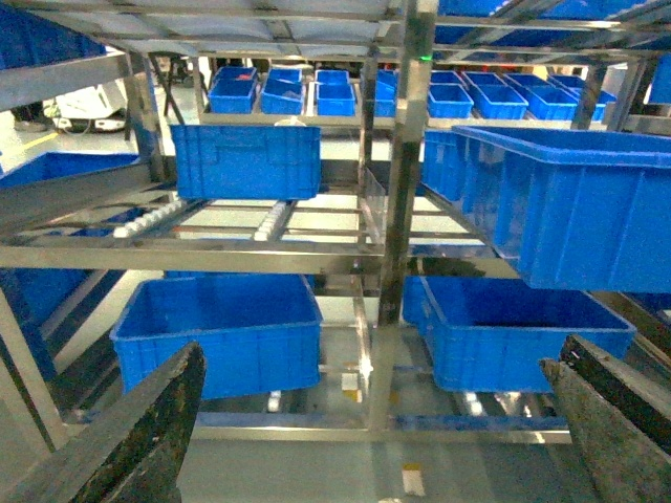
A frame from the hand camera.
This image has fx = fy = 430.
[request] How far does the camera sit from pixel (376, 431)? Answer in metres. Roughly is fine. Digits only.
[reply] 0.88
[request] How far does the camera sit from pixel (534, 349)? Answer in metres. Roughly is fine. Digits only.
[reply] 0.96
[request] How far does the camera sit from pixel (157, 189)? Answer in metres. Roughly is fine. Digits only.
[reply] 1.18
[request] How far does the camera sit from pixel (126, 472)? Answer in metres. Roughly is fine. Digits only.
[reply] 0.07
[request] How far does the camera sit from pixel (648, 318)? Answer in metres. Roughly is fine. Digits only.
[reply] 1.16
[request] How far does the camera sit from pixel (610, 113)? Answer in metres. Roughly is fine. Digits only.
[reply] 1.29
